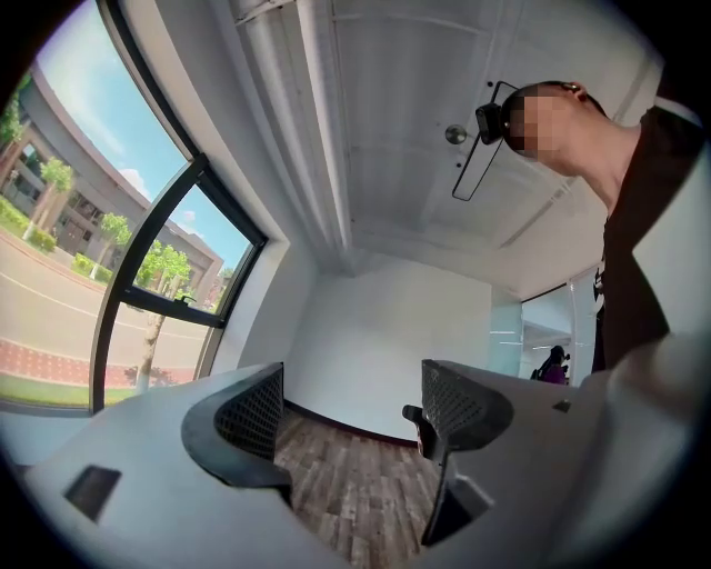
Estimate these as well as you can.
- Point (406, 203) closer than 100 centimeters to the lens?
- nope
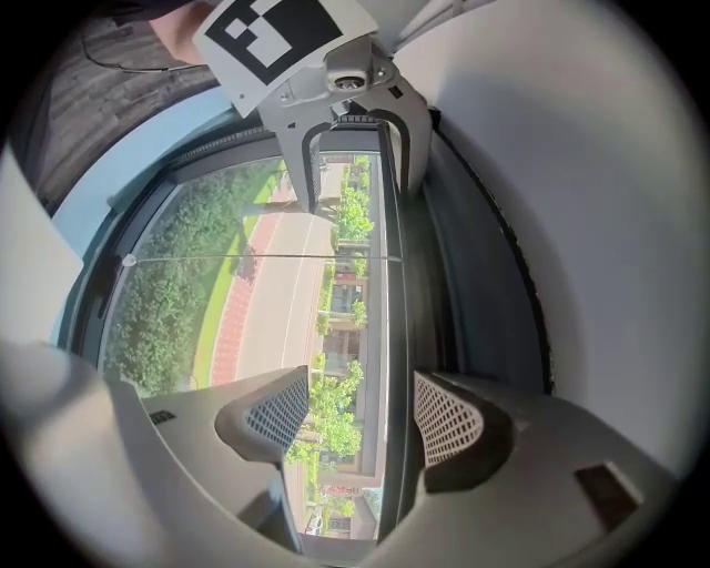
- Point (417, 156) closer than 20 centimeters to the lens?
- yep
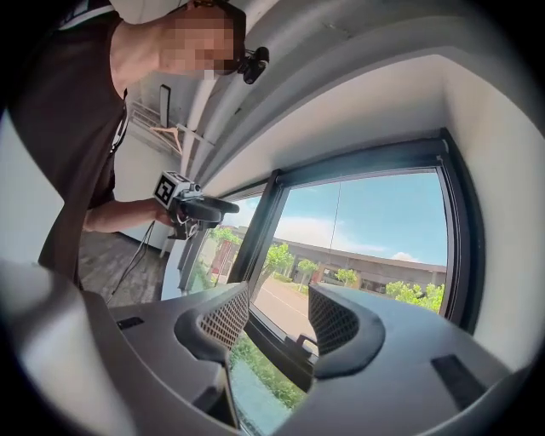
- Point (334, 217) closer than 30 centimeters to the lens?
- nope
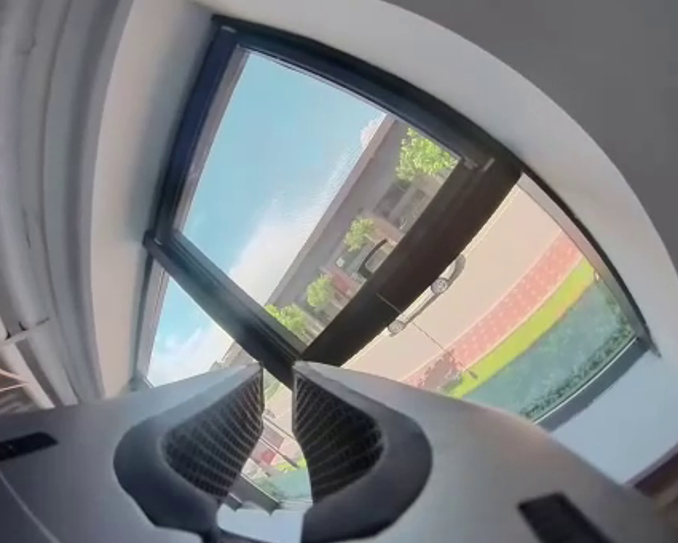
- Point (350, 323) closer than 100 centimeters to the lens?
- yep
